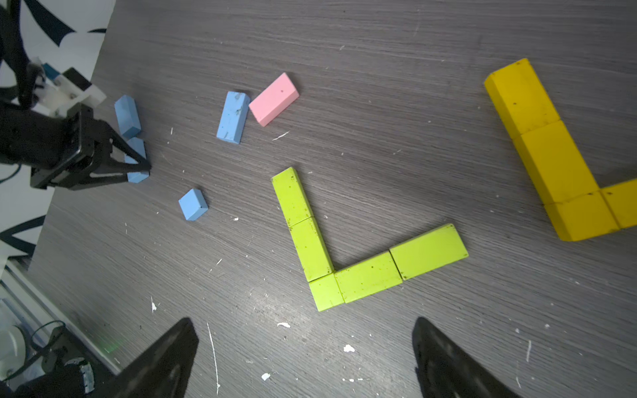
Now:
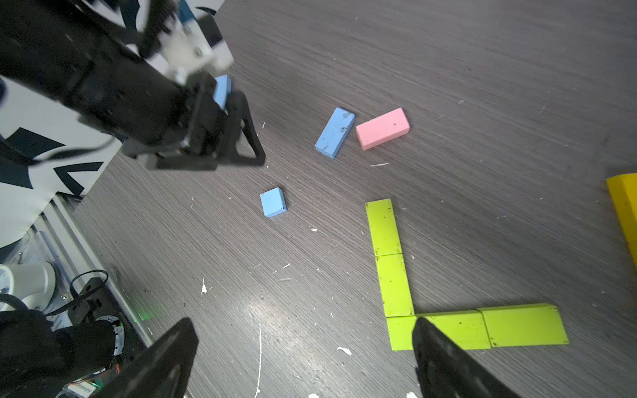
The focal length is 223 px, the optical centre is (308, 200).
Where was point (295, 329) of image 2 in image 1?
[238, 319]
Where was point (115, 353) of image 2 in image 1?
[87, 391]
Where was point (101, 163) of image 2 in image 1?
[43, 217]
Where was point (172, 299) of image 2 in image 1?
[129, 325]
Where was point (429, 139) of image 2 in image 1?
[320, 95]
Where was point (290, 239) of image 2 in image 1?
[217, 235]
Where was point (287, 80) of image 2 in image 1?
[183, 79]
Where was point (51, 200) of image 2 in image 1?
[5, 266]
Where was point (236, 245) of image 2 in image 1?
[172, 256]
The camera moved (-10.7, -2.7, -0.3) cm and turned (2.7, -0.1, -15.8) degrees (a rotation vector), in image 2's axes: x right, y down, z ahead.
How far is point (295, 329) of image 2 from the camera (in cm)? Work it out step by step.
Match in image 1: (238, 319)
Lens distortion: small, but non-square pixels can throw off triangulation
Depth by eye ≈ 27.7 cm
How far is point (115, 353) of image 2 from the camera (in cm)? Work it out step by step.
Match in image 1: (87, 391)
Lens distortion: small, but non-square pixels can throw off triangulation
Depth by eye ≈ 31.7 cm
